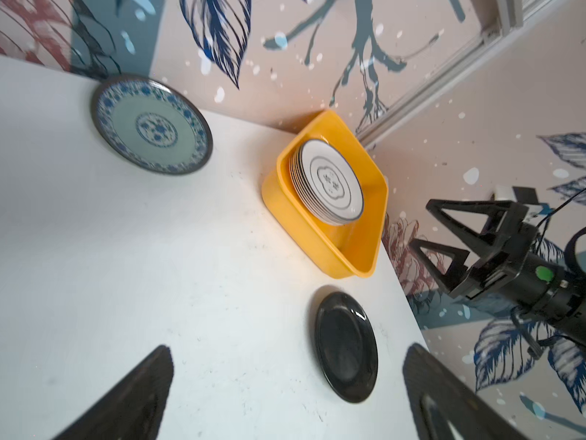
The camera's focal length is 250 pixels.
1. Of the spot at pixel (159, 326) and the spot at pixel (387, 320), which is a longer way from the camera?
spot at pixel (387, 320)
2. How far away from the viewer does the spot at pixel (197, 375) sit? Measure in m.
0.262
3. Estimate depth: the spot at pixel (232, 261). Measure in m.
0.342
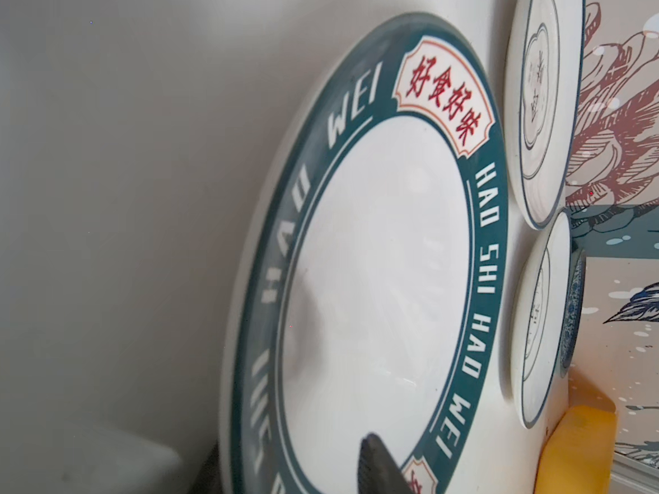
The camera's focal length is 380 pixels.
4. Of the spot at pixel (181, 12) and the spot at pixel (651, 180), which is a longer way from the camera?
spot at pixel (651, 180)
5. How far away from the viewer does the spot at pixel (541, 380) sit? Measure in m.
0.394
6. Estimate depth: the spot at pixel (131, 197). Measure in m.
0.065
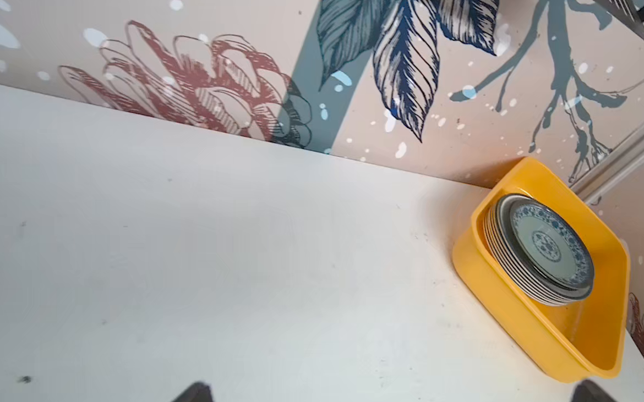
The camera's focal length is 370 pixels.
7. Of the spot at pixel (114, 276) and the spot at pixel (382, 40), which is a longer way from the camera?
spot at pixel (382, 40)
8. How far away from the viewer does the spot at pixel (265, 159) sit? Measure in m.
0.482
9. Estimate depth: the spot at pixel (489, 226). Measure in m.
0.525
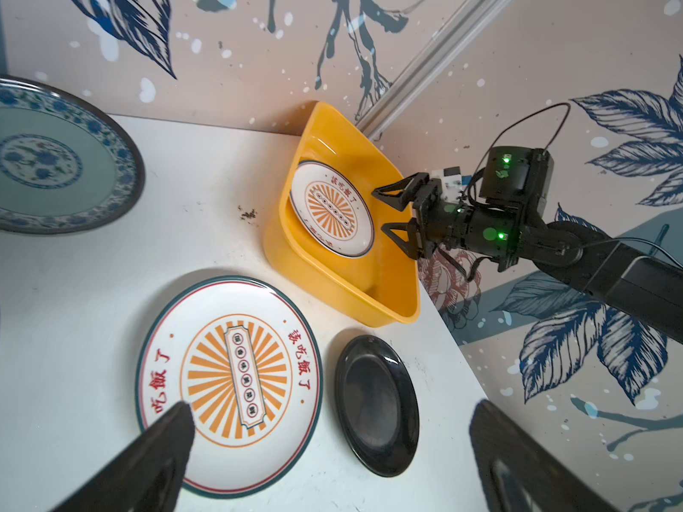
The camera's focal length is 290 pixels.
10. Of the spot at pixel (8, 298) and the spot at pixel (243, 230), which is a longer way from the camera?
spot at pixel (243, 230)
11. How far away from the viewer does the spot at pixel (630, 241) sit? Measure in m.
0.461
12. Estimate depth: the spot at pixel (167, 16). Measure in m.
0.280
